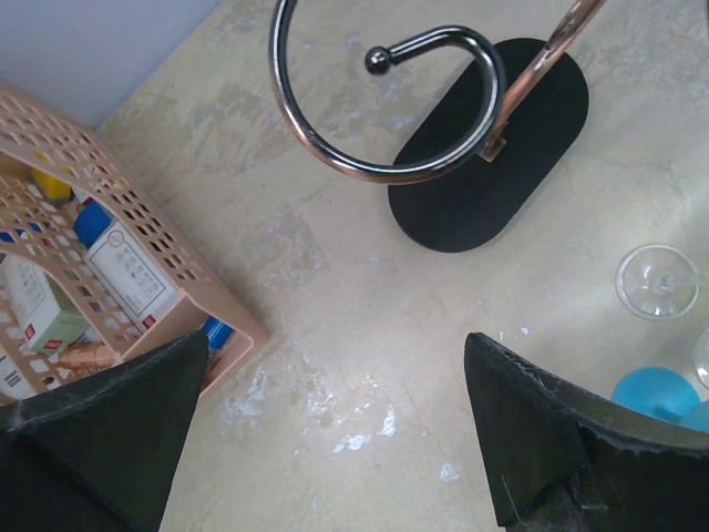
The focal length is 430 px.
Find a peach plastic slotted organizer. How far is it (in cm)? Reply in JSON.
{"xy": [40, 139], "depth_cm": 37.0}
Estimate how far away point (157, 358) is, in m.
0.11
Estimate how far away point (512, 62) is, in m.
0.40
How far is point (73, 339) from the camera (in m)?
0.42
